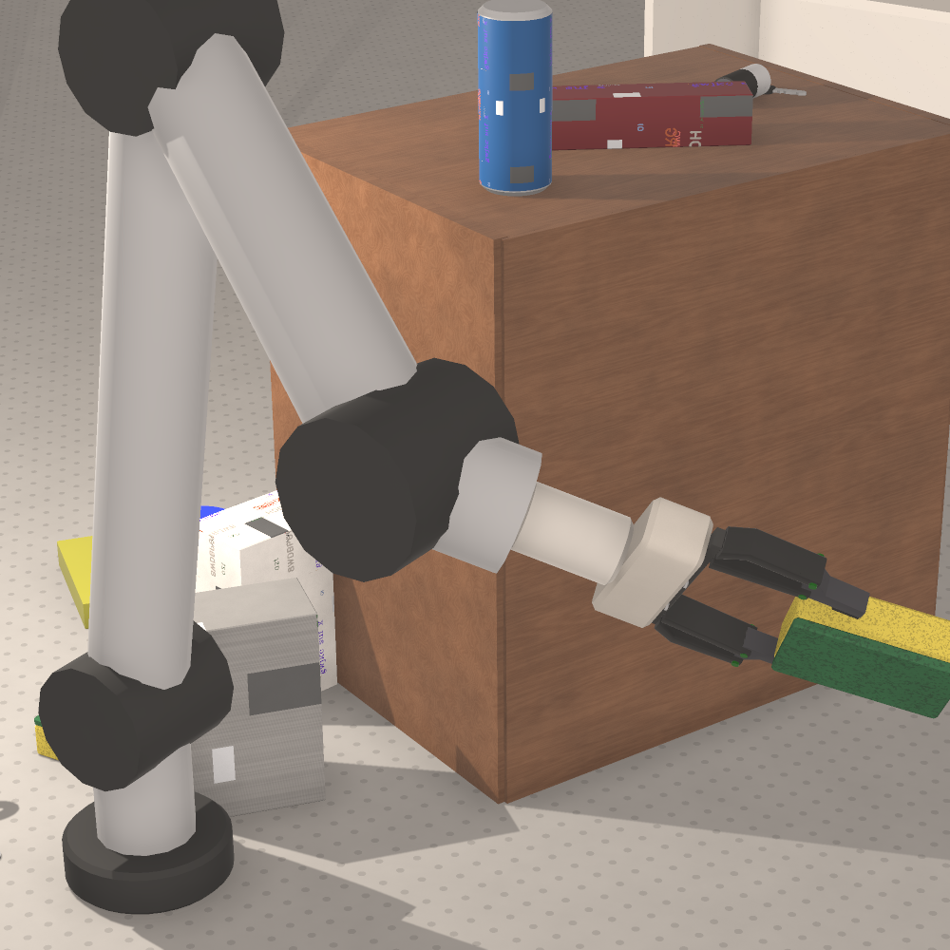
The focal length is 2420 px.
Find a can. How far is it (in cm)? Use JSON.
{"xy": [515, 96], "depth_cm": 171.4}
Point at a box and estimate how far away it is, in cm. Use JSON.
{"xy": [266, 700], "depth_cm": 180.4}
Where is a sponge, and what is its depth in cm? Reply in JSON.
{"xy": [869, 653], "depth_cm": 132.9}
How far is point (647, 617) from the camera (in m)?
1.37
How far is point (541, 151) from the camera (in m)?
1.74
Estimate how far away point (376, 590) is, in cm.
192.5
